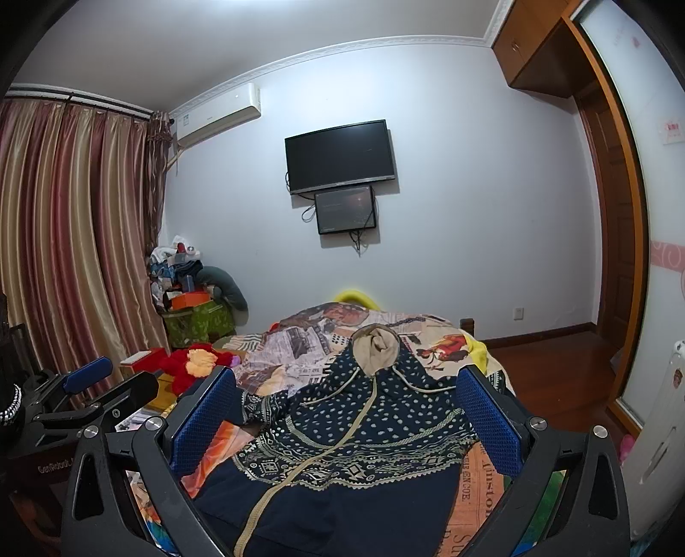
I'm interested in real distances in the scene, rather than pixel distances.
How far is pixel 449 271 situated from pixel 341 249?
0.774m

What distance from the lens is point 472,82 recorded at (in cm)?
136.9

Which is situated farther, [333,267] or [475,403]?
[333,267]

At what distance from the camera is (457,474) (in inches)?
9.25

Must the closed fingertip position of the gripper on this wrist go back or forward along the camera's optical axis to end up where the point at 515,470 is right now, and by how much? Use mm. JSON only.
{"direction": "back", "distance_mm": 72}

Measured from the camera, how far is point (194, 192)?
1.948m

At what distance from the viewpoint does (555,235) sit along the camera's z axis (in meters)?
1.507

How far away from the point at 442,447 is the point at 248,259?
1948 mm

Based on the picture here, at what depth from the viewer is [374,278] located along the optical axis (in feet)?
6.044

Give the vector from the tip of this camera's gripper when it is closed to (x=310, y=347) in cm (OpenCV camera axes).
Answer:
(-13.0, 17.7, 81.9)

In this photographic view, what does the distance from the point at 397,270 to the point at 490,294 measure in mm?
723

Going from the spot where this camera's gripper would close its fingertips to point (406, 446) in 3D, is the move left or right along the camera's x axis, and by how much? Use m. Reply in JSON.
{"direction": "right", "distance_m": 0.099}

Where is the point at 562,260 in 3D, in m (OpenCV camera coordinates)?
(1.697, -0.221, 1.532)

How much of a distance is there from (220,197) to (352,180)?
1116 mm

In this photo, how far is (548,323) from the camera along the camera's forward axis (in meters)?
1.657

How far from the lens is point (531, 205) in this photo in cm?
150.6

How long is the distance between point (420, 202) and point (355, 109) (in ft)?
2.748

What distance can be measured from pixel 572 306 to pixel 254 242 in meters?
2.658

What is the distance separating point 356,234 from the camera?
179.5cm

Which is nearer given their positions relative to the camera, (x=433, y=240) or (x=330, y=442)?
(x=330, y=442)

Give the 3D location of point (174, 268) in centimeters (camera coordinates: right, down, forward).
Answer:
(-134.8, -16.0, 176.4)

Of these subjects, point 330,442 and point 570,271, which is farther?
point 570,271

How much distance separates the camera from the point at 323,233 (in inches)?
69.60

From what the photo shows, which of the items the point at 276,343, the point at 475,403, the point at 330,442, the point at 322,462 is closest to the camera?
the point at 475,403

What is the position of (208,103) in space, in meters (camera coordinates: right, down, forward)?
(-1.183, -1.597, 1.618)

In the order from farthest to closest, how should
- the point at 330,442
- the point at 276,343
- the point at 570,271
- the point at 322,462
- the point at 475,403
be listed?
the point at 570,271
the point at 276,343
the point at 330,442
the point at 322,462
the point at 475,403

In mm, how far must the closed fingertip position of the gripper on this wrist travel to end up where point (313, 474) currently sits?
271
